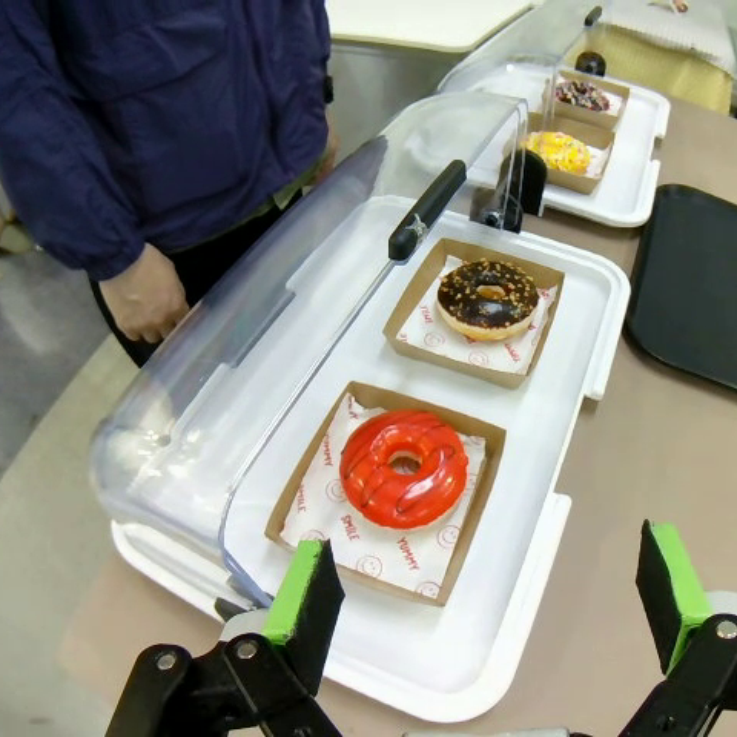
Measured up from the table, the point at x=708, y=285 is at 0 in.
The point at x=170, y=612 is 0 in above the table.
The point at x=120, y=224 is 4 in above the table.
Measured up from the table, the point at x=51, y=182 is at 7 in.
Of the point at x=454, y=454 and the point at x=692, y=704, the point at x=692, y=704 is higher.
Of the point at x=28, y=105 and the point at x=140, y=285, the point at x=28, y=105 is higher.
